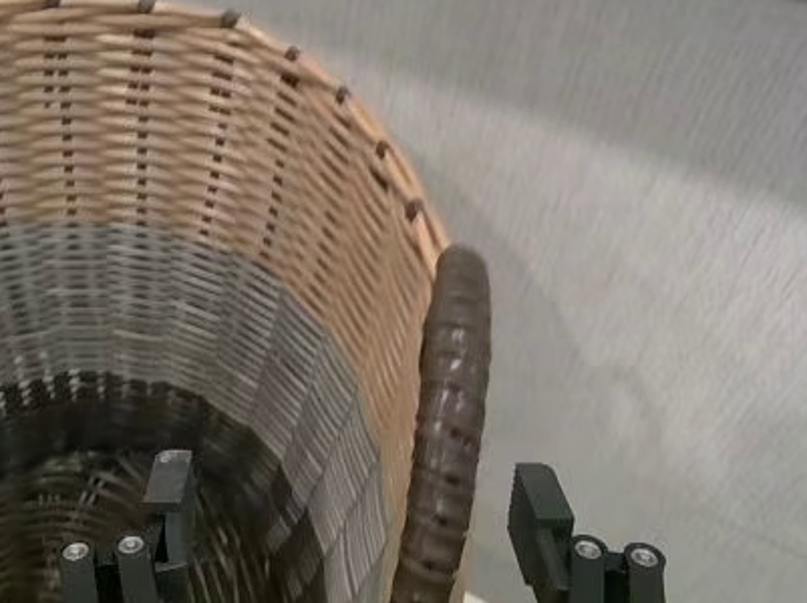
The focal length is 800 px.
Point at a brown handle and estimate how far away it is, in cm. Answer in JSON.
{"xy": [457, 320], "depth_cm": 15.9}
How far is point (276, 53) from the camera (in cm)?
36.6
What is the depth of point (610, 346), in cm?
48.3
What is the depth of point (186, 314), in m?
0.47
